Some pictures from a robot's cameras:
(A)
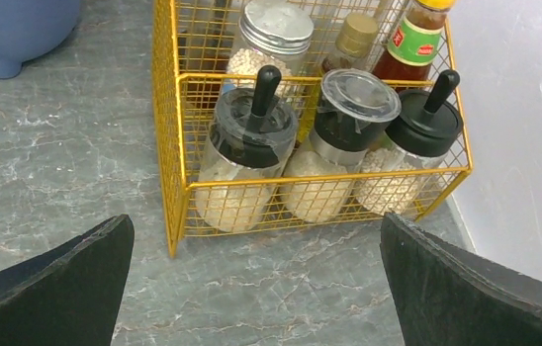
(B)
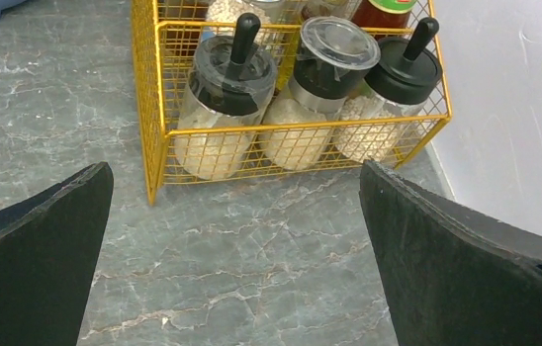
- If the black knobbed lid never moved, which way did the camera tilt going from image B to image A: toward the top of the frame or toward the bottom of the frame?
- Toward the top of the frame.
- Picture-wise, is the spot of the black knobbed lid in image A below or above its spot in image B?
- Below.
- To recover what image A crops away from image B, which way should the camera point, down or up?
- Down.
